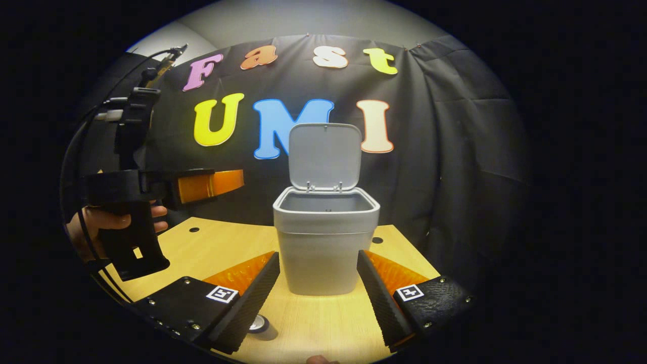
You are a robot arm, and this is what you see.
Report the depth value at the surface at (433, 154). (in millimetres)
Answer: That's 688 millimetres.
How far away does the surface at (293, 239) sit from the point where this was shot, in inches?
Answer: Maybe 10.8 inches.
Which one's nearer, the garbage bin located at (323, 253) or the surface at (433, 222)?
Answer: I'd say the garbage bin located at (323, 253).
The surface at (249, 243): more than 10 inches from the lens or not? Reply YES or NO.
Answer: YES
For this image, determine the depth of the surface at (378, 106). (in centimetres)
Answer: 63.5 centimetres, roughly.
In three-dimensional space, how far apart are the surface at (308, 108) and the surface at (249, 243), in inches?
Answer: It comes to 27.0 inches.
